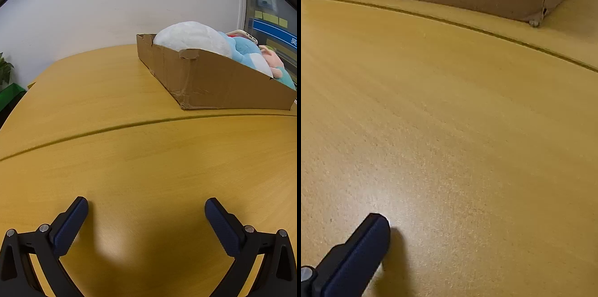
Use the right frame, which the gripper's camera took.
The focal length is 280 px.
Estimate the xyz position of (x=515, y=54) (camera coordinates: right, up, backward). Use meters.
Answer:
(0.044, 0.065, -0.179)

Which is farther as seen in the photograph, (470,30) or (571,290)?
(470,30)

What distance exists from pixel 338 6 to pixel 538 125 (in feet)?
0.93

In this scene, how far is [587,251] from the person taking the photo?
0.10 m

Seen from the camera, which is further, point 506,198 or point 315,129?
point 315,129

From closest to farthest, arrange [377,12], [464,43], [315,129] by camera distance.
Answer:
[315,129] < [464,43] < [377,12]

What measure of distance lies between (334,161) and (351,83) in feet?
0.22

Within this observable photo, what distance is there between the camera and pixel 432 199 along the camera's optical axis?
0.13 meters

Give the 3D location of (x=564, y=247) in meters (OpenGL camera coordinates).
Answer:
(0.046, -0.043, -0.103)

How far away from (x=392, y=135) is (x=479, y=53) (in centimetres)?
8.4

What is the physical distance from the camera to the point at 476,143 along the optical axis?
141 mm

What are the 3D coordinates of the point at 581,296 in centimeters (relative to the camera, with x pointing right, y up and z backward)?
(5.0, -6.1, -9.0)

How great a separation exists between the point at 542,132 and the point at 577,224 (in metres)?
0.05

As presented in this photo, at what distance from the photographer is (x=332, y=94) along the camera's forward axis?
0.18 meters

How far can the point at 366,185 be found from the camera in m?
0.14

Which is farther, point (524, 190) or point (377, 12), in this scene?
point (377, 12)

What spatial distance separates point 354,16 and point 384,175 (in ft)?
0.66

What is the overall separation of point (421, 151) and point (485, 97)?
0.05m

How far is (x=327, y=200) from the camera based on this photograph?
13.7 cm

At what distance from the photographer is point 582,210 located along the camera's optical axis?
4.36 inches

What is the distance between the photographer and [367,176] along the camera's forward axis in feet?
0.46

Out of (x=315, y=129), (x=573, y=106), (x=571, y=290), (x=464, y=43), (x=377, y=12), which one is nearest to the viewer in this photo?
(x=571, y=290)

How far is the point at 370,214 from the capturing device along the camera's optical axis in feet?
0.36
